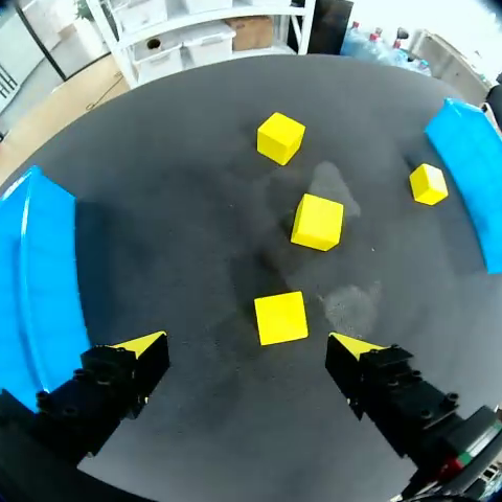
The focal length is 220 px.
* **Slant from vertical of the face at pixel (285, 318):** 86°
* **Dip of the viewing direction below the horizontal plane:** 78°
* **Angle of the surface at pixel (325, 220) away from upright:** 85°
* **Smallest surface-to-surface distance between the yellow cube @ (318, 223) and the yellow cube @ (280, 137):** 4 centimetres
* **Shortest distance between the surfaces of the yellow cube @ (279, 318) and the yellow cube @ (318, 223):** 4 centimetres
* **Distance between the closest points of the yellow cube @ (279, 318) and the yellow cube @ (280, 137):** 11 centimetres
